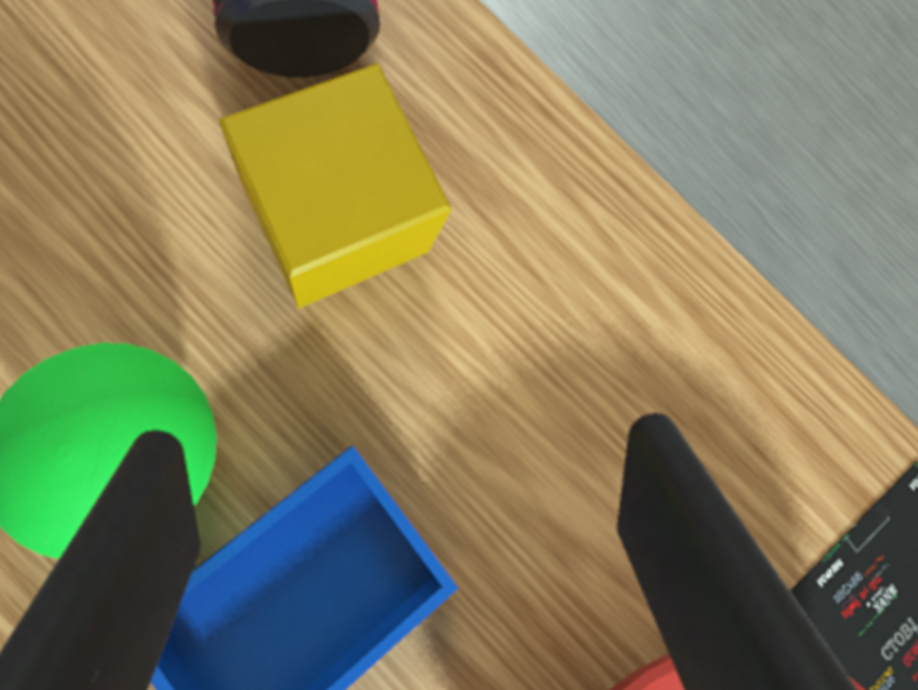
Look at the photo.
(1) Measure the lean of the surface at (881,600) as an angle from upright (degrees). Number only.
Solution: 90
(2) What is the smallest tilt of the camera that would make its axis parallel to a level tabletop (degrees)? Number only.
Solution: 77
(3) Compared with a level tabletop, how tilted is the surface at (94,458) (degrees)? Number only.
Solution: 11
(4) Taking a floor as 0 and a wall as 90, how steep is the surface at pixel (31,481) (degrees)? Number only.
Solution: 22
